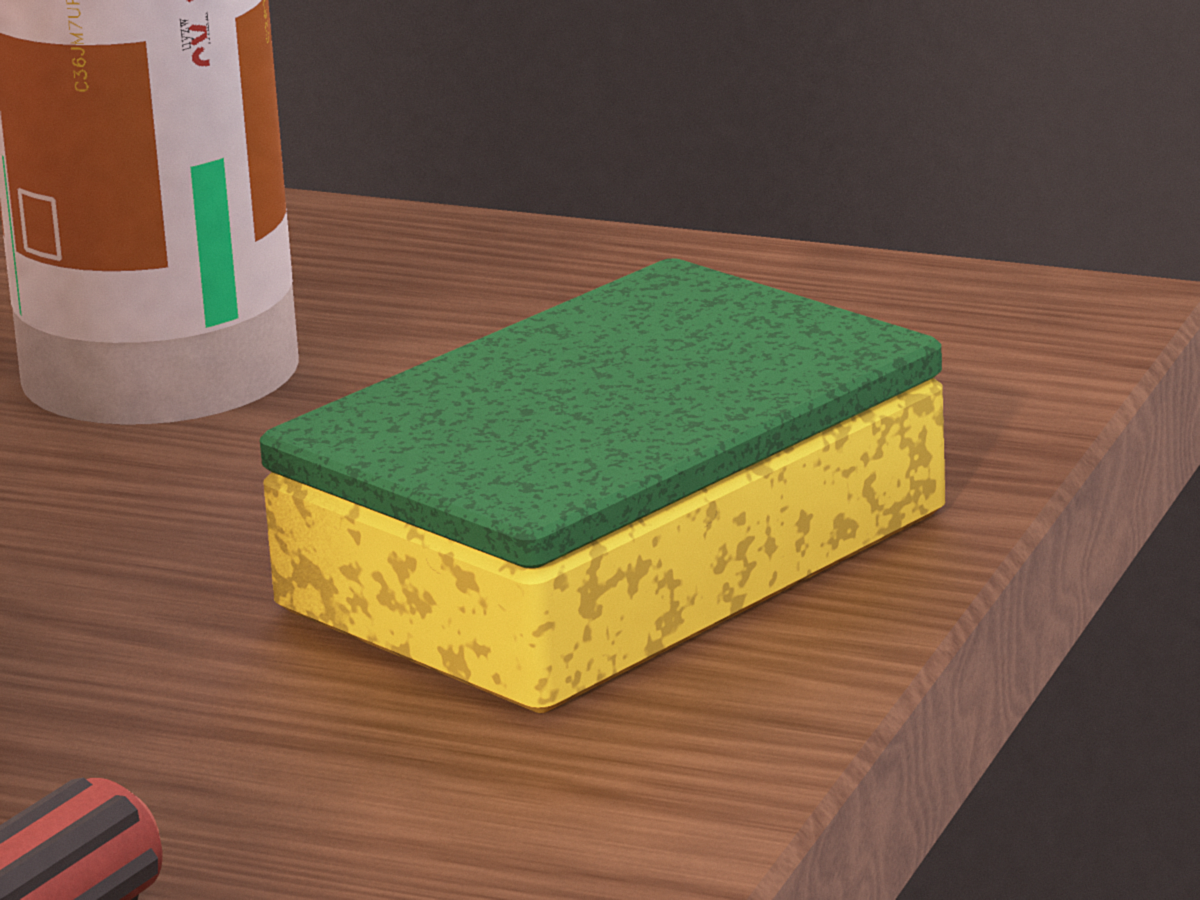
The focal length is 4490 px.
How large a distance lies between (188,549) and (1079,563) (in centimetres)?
14.3

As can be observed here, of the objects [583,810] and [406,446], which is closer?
[583,810]

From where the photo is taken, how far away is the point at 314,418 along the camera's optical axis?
2.237 ft

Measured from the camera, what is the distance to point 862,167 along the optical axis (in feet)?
3.599

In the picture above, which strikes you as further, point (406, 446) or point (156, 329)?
point (156, 329)

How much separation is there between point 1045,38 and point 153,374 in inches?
14.49

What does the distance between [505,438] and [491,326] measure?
12.1 centimetres

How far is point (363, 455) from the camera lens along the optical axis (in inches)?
26.30

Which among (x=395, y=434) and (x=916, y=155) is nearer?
(x=395, y=434)

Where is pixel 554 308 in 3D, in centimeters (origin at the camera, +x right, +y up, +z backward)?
(-0.7, 2.3, -71.7)

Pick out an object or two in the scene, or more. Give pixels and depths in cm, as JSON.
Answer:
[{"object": "sponge", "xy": [603, 479], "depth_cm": 65.6}]

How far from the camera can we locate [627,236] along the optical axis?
0.827 metres

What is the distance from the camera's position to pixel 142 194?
0.742 meters

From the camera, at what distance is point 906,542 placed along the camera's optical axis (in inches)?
27.57

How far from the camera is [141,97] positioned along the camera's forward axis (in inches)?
28.95

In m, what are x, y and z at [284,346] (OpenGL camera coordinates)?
(-0.054, 0.018, -0.770)

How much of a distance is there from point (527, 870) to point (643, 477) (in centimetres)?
7.1

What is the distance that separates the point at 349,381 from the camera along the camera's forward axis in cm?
77.1
